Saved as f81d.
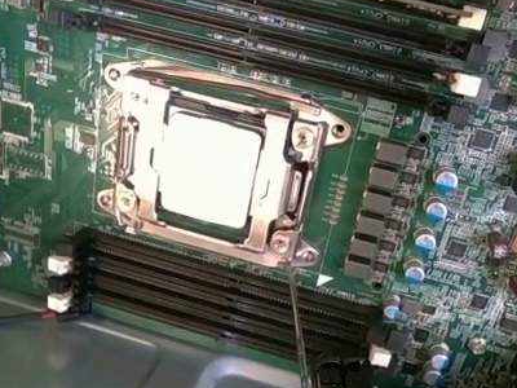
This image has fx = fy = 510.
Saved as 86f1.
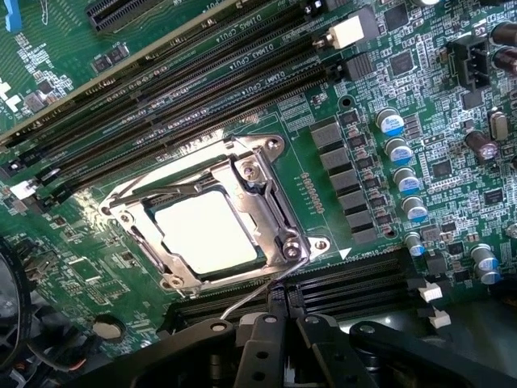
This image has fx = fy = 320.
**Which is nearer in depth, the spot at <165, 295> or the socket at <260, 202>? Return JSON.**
{"answer": "socket at <260, 202>"}

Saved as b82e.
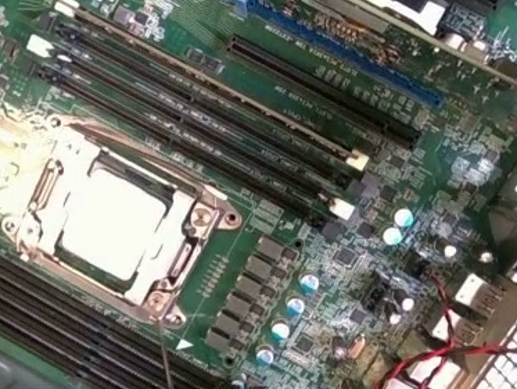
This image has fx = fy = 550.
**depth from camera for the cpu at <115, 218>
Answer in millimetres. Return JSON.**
{"answer_mm": 247}

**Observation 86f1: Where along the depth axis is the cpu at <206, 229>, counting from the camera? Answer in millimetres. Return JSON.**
{"answer_mm": 150}

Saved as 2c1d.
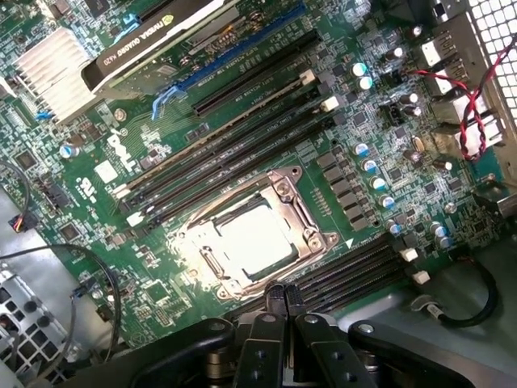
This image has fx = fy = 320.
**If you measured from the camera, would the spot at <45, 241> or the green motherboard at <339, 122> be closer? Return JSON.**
{"answer": "green motherboard at <339, 122>"}

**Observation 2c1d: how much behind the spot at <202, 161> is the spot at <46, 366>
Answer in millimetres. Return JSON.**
{"answer_mm": 43}

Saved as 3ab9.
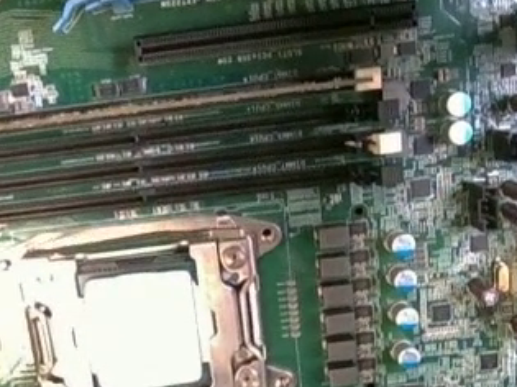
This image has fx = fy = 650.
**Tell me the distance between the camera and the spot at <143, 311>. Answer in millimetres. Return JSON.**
{"answer_mm": 221}

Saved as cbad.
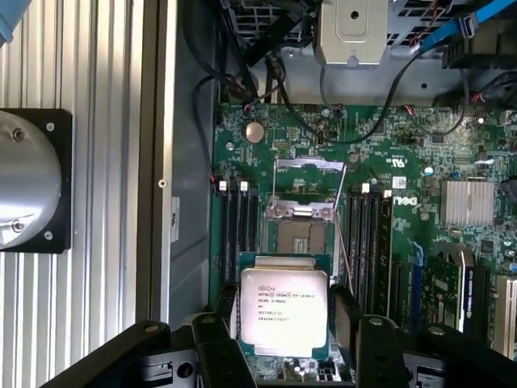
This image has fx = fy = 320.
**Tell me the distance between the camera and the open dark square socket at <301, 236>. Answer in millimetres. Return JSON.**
{"answer_mm": 313}

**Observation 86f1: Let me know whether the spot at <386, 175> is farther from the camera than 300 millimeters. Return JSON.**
{"answer": false}

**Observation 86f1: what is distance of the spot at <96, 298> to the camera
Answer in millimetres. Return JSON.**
{"answer_mm": 205}

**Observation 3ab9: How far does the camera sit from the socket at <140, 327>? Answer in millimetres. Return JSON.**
{"answer_mm": 221}

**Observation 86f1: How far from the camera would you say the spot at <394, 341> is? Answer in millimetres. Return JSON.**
{"answer_mm": 90}

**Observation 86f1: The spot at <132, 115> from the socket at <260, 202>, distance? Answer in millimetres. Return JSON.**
{"answer_mm": 65}

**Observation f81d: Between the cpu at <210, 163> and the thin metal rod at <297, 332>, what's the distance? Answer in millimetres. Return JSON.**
{"answer_mm": 83}

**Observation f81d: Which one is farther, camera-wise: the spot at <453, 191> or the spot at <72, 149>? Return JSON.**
{"answer": "spot at <72, 149>"}

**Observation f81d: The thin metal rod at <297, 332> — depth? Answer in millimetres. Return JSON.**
{"answer_mm": 223}

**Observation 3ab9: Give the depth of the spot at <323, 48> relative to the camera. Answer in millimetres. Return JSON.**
{"answer_mm": 219}

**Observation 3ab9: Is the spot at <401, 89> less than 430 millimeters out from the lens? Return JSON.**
{"answer": true}

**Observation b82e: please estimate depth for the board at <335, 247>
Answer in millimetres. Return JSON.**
{"answer_mm": 252}

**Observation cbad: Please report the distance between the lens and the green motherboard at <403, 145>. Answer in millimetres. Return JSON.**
{"answer_mm": 309}

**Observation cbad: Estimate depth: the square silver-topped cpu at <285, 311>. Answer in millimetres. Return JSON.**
{"answer_mm": 142}

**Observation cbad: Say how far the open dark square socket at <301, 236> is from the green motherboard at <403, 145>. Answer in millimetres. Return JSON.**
{"answer_mm": 133}

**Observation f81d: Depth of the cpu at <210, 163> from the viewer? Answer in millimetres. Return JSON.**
{"answer_mm": 208}

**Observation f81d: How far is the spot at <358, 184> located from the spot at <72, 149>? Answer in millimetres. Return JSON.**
{"answer_mm": 125}

